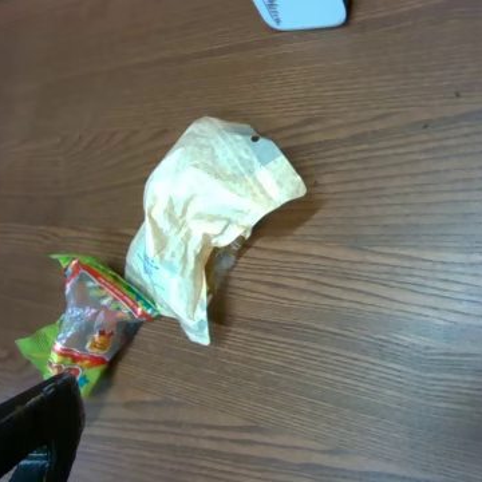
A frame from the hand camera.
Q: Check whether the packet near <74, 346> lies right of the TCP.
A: No
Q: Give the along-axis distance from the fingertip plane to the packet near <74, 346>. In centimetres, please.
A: 25.8 centimetres more.
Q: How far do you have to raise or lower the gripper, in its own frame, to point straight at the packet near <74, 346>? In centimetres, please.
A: Move the gripper 19.3 centimetres down.
